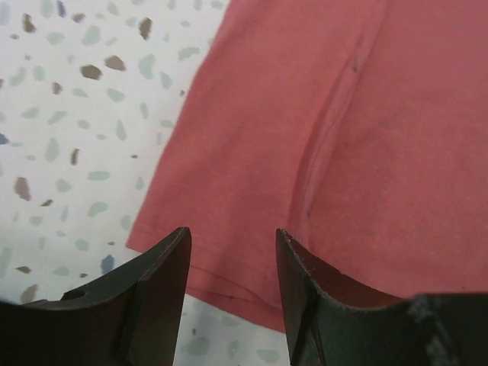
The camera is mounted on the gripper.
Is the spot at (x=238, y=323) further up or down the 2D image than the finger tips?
The spot at (x=238, y=323) is further down in the 2D image.

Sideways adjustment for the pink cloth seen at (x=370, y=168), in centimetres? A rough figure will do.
Probably 10 cm right.

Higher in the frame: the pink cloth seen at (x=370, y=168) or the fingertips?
The pink cloth seen at (x=370, y=168) is higher in the frame.

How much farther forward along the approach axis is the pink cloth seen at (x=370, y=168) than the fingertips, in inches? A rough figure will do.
About 3 in, forward only.

